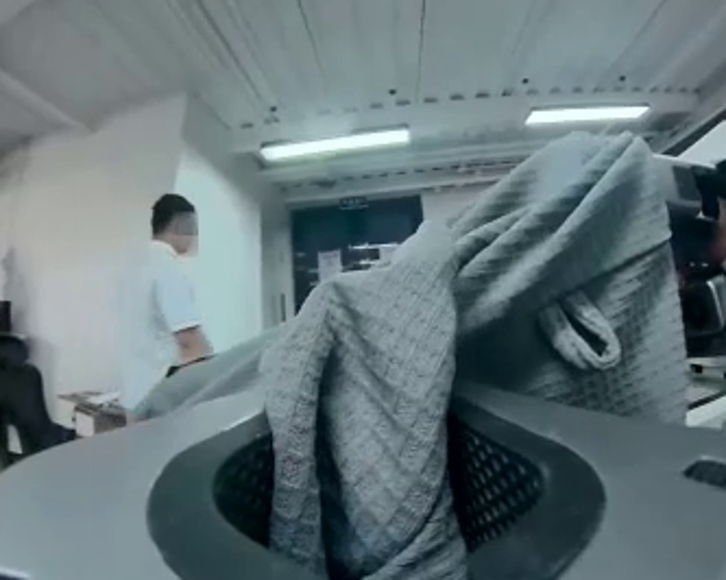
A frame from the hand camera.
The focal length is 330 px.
Q: Which is farther away in this picture, pixel (x=369, y=53) or pixel (x=291, y=173)?
A: Looks like pixel (x=291, y=173).
Q: i need the depth for pixel (x=288, y=107)
A: It's about 2.51m away.
Q: delta depth pixel (x=267, y=273) vs pixel (x=465, y=149)?
A: Pixel (x=267, y=273) sits 0.72m further back.
Q: What's the depth to pixel (x=347, y=59)?
A: 1.99m, roughly.
Q: dist pixel (x=288, y=107) to pixel (x=291, y=173)?
A: That's roughly 1.16m.
